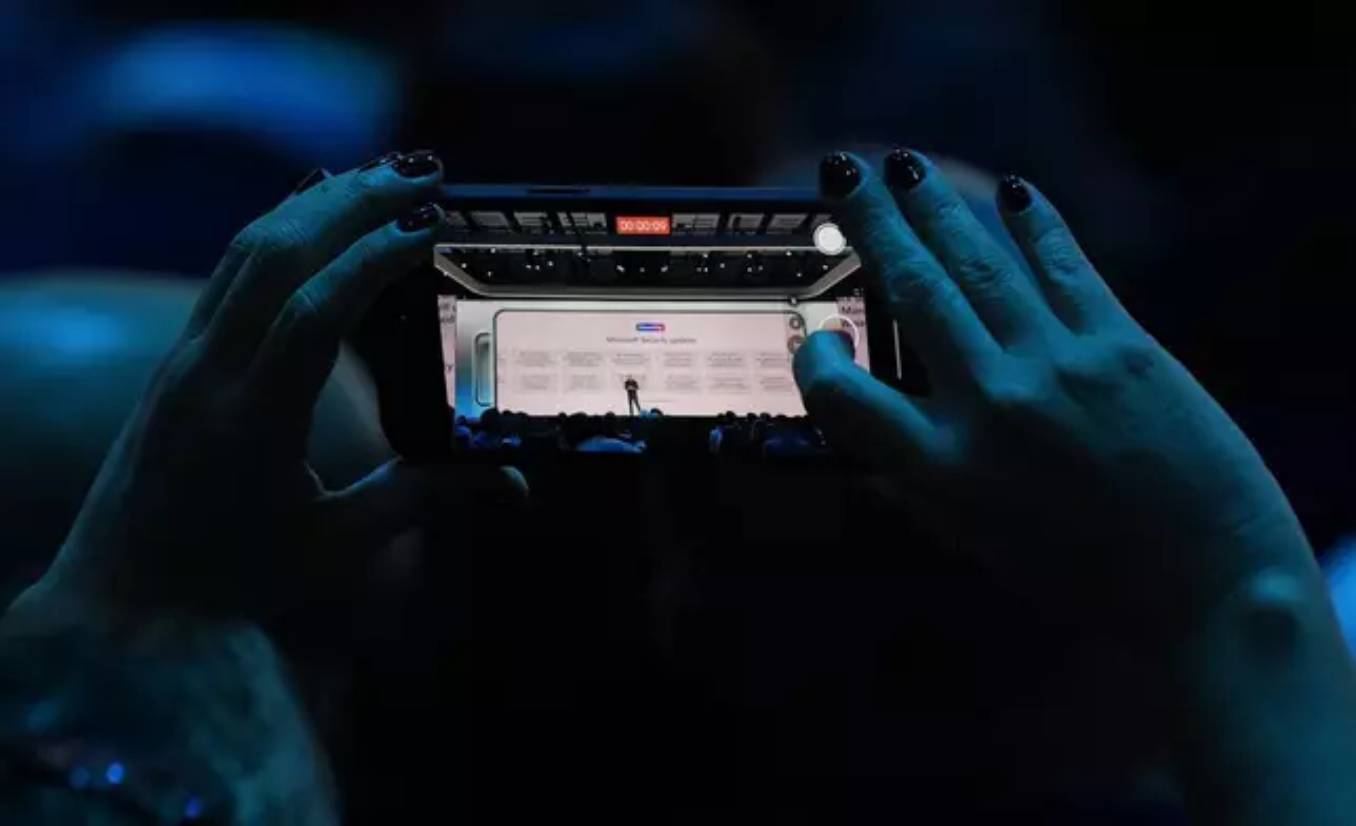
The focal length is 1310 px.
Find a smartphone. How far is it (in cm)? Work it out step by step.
Position in the image: (615, 308)
Opposite edges: (363, 333), (864, 283)
Span in pixels = √((864 - 363)² + (333 - 283)²) = 503 px
Actual span ≈ 13.5 cm
Distance = focal length · actual span / span in pixels = 1310 · 13.5 / 503 = 35.2 cm
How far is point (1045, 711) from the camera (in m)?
0.406
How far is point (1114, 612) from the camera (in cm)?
26.5
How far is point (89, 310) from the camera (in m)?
0.405
